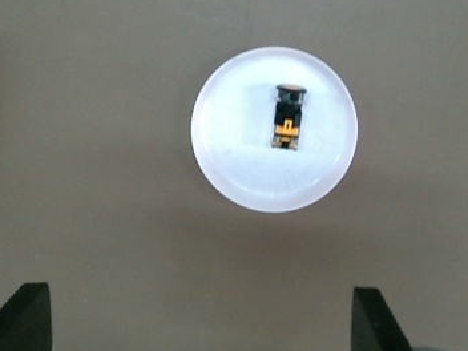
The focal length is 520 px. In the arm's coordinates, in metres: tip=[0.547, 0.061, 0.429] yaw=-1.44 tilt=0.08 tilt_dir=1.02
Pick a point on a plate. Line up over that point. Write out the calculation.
Plate: pixel (234, 152)
Going straight down, the gripper lands at: (250, 139)
Gap right in the image ≈ -0.019 m
Gap up in the image ≈ -0.015 m
Image right, in the arm's axes = (cos(yaw), sin(yaw)) = (cos(-1.44), sin(-1.44)) = (0.130, -0.991)
Image up, in the arm's axes = (-sin(yaw), cos(yaw)) = (0.991, 0.130)
Move = gap right × image right + gap up × image up = -0.019 × (0.130, -0.991) + (-0.015) × (0.991, 0.130) = (-0.017, 0.017) m
New position = tip + move = (0.547, 0.061) + (-0.017, 0.017) = (0.530, 0.078) m
Distance to move = √((-0.017)² + 0.017²) = 0.024 m
Already lined up (within 0.02 m)? 0.024 ≥ 0.02, so no
